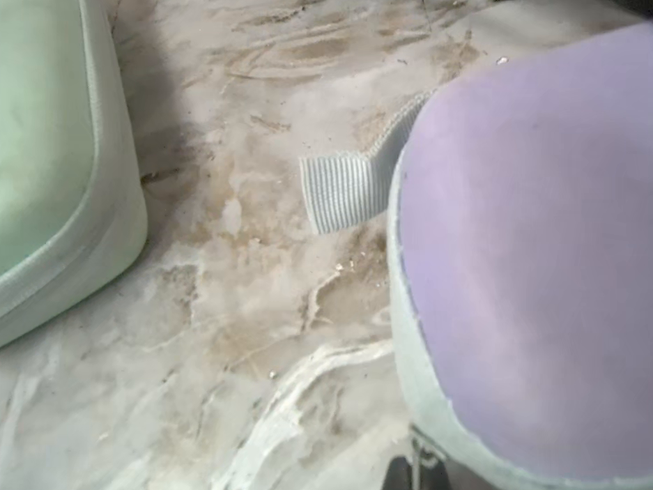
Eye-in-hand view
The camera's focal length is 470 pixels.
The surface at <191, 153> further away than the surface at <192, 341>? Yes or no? Yes
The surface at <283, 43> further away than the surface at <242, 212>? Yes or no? Yes
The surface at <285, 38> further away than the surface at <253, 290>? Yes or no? Yes
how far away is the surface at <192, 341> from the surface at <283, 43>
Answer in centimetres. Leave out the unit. 11.5
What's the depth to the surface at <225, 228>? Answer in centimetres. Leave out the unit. 16.1
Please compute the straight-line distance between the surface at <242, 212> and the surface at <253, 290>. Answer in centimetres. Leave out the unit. 2.7
